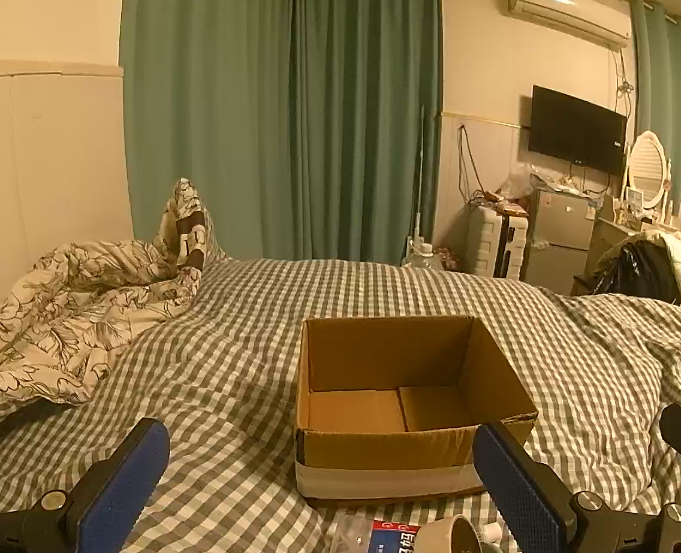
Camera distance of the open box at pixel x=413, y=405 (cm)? 44.0
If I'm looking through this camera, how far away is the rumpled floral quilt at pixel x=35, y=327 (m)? 0.438
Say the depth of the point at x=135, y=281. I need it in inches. 25.0
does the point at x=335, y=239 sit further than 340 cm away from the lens no
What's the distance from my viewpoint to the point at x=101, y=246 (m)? 0.573
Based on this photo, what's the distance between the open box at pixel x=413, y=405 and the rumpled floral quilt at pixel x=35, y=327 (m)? 0.586
